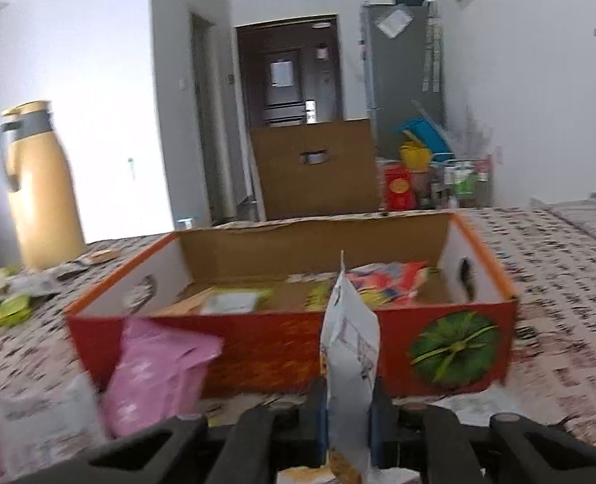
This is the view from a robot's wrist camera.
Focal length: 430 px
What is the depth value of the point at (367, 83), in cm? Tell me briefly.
It's roughly 301 centimetres from the lens.

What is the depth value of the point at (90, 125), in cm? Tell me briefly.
It's roughly 272 centimetres from the lens.

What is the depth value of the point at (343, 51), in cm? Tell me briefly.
It's roughly 444 centimetres from the lens.

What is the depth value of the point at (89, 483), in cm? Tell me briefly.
It's roughly 6 centimetres from the lens.

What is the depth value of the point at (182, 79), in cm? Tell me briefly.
It's roughly 315 centimetres from the lens.

